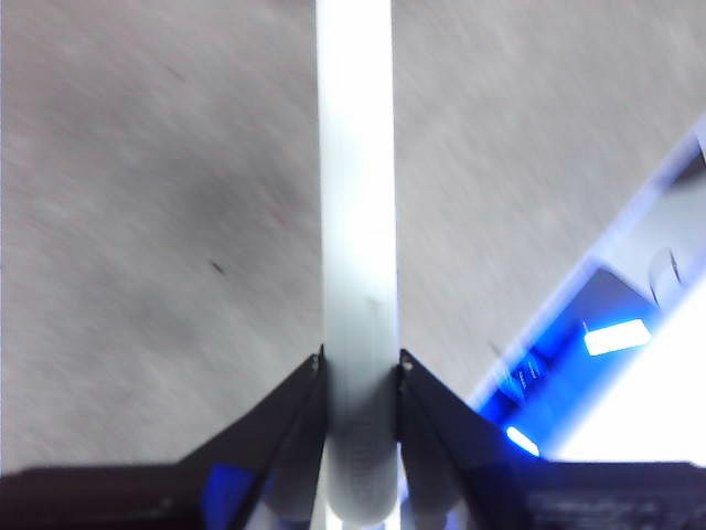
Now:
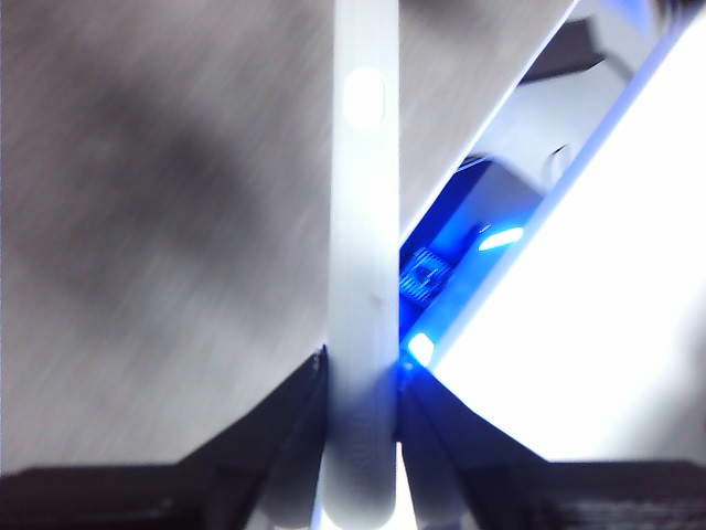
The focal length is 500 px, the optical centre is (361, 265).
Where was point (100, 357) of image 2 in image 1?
hidden
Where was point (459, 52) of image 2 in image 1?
[598, 160]
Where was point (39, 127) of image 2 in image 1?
[268, 205]
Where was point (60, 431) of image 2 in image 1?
hidden
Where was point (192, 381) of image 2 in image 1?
hidden
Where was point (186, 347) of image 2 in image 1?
hidden
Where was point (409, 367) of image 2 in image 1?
on the gripper
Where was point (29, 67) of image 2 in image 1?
[266, 163]
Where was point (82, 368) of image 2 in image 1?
hidden
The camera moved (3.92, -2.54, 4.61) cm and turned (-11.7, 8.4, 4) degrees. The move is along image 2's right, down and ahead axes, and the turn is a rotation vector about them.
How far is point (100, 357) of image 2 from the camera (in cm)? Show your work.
In image 1: hidden, so can't triangulate
Estimated depth ≈ 21.8 cm
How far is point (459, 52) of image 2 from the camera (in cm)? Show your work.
In image 1: (598, 160)
Lens distortion: small
Without the rotation = (598, 160) rotated by (11.7, -8.4, -4) degrees = (515, 42)
Shift in x = 515 - 459 = 56 px
Pixels from centre = 515 - 361 = 154 px
Depth = (focal length × move right - pixels from centre × move ahead) / shift = (500 × 3.92 - 154 × 4.61) / 56 = (1960 - 709.94) / 56 = 1250.06 / 56 = 22.3 cm
